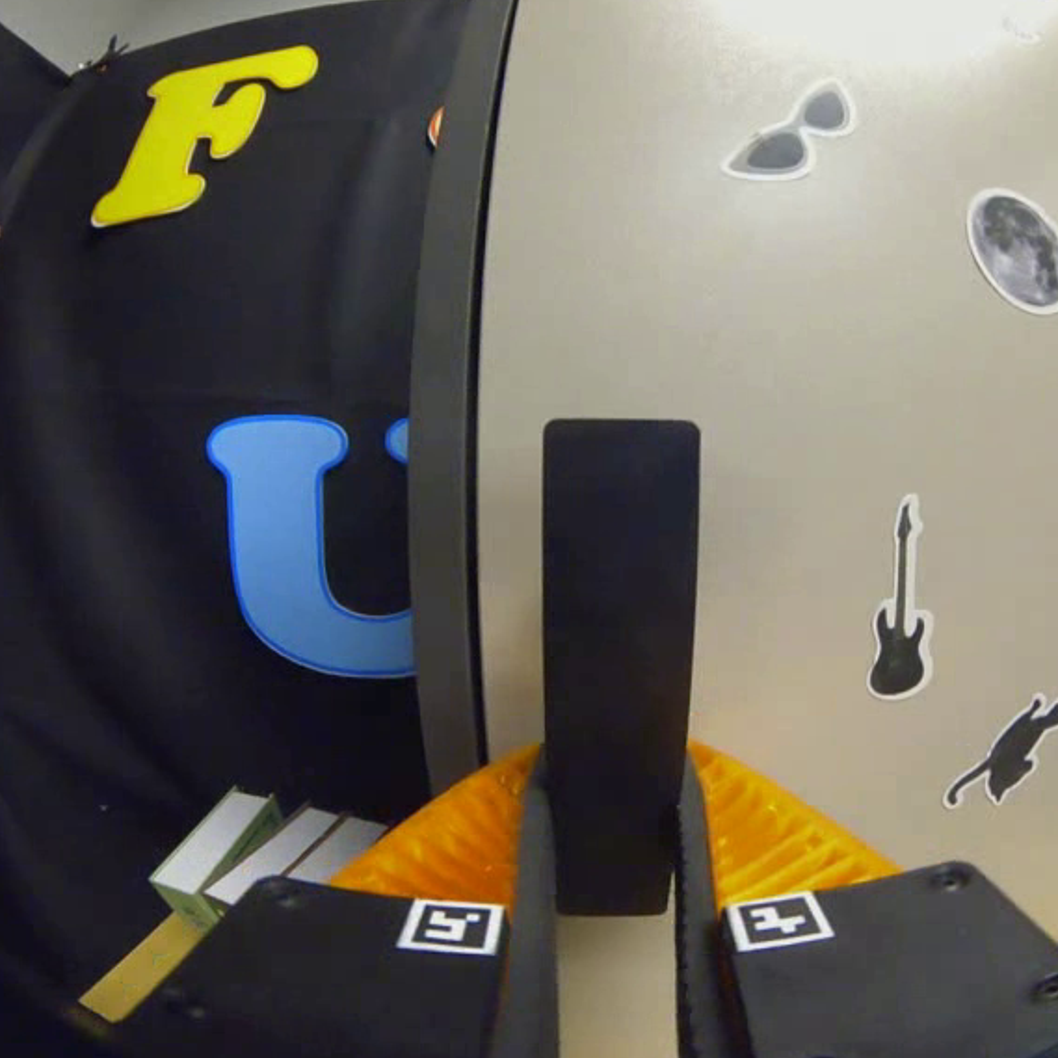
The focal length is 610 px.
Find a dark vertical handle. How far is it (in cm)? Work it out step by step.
Position in the image: (620, 465)
Endpoints: (545, 667), (690, 667)
Apparent size = 690 − 545 = 145 px
Actual size ≈ 2.7 cm
Depth = focal length × actual size ÷ apparent size = 610 × 2.7 ÷ 145 = 11.4 cm
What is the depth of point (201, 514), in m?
0.56
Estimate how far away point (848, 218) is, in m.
0.15
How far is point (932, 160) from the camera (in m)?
0.15
